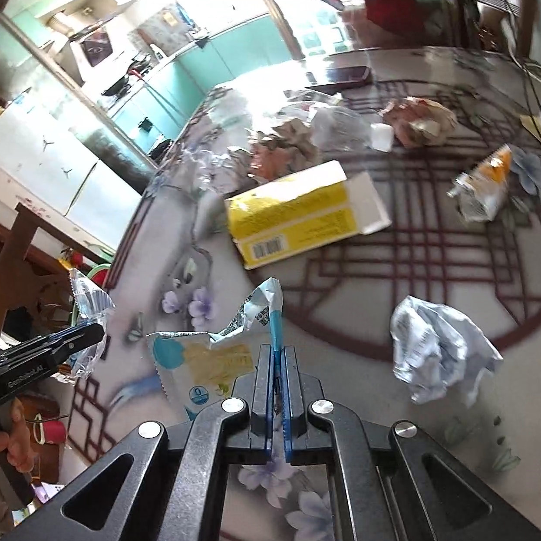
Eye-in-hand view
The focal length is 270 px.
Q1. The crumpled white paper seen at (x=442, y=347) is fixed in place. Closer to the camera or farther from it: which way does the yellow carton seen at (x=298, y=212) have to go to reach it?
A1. closer

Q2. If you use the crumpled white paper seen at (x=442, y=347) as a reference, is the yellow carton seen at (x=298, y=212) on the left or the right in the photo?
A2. left

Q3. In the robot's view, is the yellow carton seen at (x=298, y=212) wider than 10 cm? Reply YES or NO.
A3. NO.

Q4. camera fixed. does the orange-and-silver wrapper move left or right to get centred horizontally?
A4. left

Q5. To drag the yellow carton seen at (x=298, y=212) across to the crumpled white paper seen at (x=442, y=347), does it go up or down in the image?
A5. down

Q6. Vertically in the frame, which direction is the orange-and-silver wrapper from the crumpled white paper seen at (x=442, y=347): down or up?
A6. up

